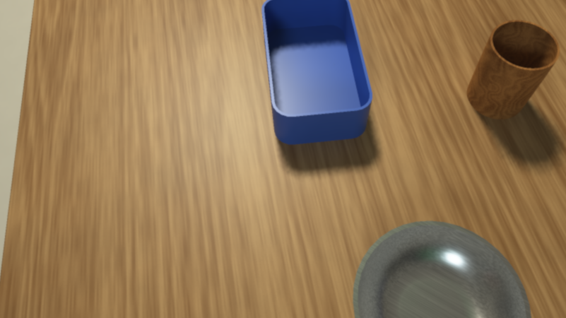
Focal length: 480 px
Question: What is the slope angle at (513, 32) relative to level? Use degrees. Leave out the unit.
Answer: 90

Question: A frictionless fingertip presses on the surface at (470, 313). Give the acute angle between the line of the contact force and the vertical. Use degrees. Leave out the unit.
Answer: 1

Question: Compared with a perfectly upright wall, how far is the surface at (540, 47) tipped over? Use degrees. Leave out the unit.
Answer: 1

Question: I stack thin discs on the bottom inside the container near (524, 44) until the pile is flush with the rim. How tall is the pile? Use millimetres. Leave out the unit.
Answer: 59

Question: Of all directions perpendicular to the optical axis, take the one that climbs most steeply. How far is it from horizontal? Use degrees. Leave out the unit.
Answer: 30

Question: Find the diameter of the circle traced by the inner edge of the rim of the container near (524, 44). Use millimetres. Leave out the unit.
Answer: 47

